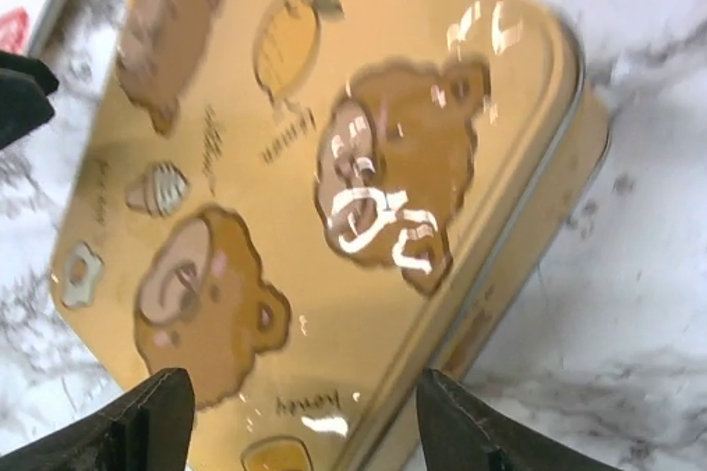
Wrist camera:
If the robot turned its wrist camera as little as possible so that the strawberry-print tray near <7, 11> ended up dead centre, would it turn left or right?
left

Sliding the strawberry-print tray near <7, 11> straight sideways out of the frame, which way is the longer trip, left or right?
right

